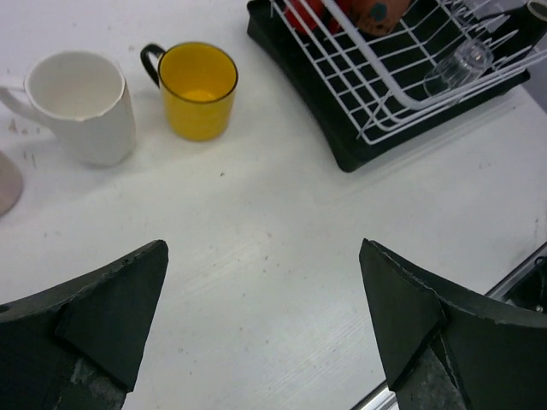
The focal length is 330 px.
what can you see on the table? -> cups, a dish rack, a black tray and a clear glass
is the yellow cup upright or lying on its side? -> the yellow cup is standing upright.
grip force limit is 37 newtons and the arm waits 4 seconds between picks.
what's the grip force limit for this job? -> the grip force limit is 37 newtons.
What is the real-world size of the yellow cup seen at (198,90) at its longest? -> 0.115 m
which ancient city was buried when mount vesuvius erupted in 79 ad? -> pompeii was buried by that eruption.
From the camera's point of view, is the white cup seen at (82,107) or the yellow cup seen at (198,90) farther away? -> The yellow cup
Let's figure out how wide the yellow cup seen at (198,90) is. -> 0.080 m
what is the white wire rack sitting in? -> the white wire rack is sitting in a black tray.
